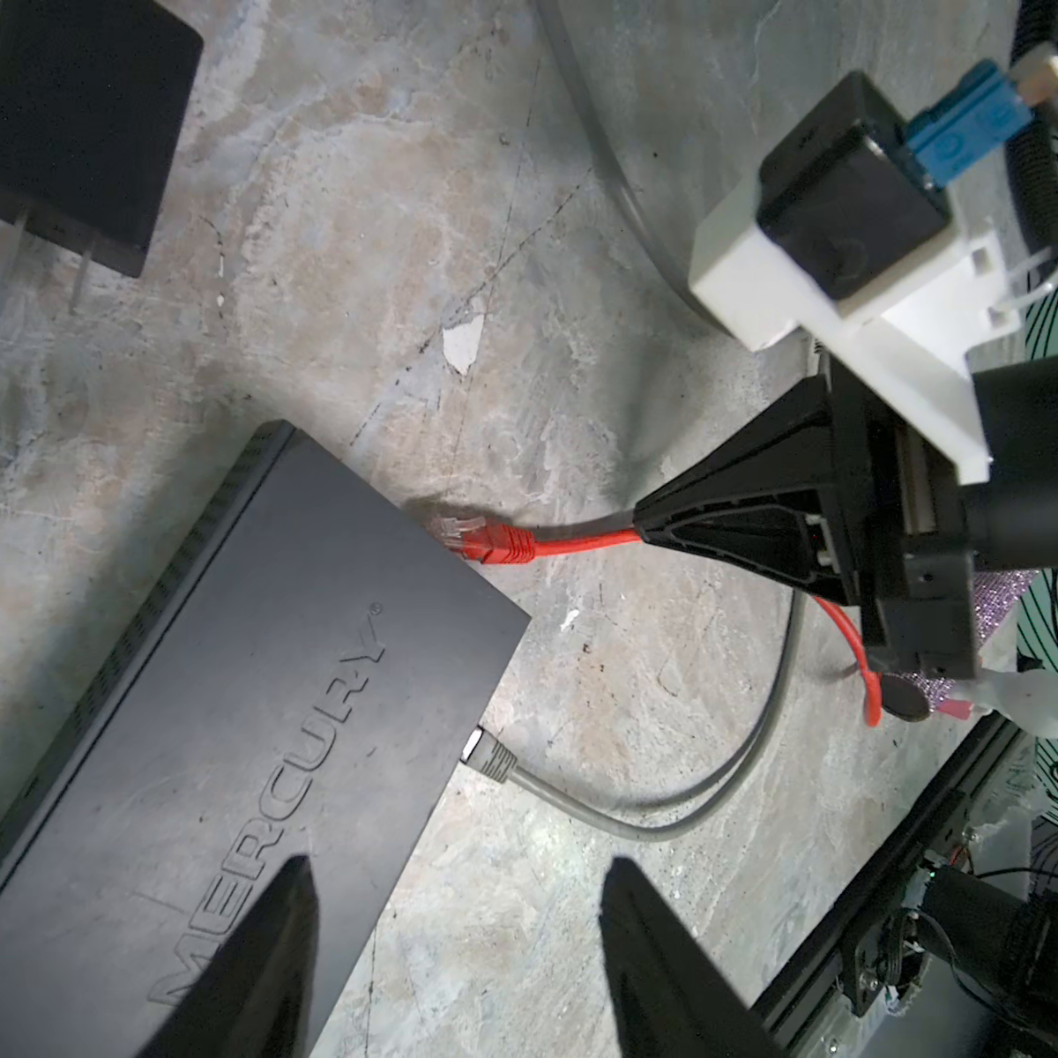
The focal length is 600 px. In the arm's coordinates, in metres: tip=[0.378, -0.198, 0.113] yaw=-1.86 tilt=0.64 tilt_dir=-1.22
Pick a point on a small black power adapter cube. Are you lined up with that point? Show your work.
Small black power adapter cube: at (75, 130)
Spot straight below the gripper: (298, 716)
Error right in the image ≈ -0.045 m
Error up in the image ≈ 0.127 m
Image right, in the arm's axes = (cos(yaw), sin(yaw)) = (cos(-1.86), sin(-1.86)) = (-0.285, -0.958)
Image up, in the arm's axes = (-sin(yaw), cos(yaw)) = (0.958, -0.285)
Move = error right · image right + error up · image up = -0.045 · (-0.285, -0.958) + 0.127 · (0.958, -0.285) = (0.134, 0.007) m
New position = tip + move = (0.378, -0.198) + (0.134, 0.007) = (0.512, -0.191) m
Length of the move = √(0.134² + 0.007²) = 0.134 m
Lined up (within 0.02 m)? 0.134 ≥ 0.02, so no
